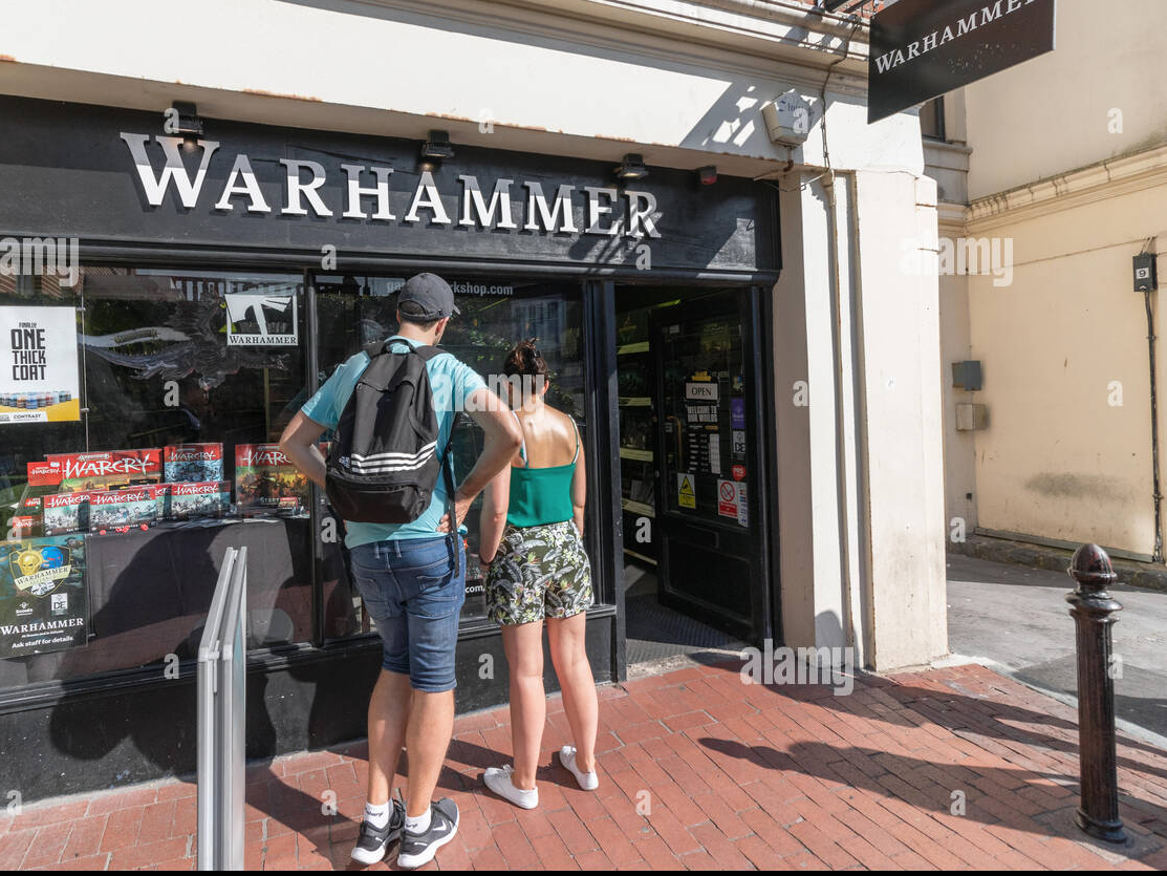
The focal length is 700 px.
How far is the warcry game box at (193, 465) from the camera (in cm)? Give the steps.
Opposite edges: (163, 463), (223, 461)
Actual size ≈ 31.9 cm
Size in the image = √((223 - 163)² + (463 - 461)²) = 60 px
Distance = focal length · actual size / size in the image = 700 · 31.9 / 60 = 372.2 cm
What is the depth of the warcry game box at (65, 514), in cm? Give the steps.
Opposite edges: (42, 513), (89, 513)
Actual size ≈ 23.4 cm
Size in the image = 89 - 42 = 47 px
Distance = focal length · actual size / size in the image = 700 · 23.4 / 47 = 348.5 cm
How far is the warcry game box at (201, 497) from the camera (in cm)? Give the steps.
Opposite edges: (166, 500), (230, 498)
Actual size ≈ 34.5 cm
Size in the image = √((230 - 166)² + (500 - 498)²) = 64 px
Distance = focal length · actual size / size in the image = 700 · 34.5 / 64 = 377.3 cm
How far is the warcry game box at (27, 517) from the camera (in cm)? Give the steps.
Opposite edges: (27, 490), (26, 537)
Actual size ≈ 23.6 cm
Size in the image = √((27 - 26)² + (537 - 490)²) = 47 px
Distance = focal length · actual size / size in the image = 700 · 23.6 / 47 = 351.5 cm
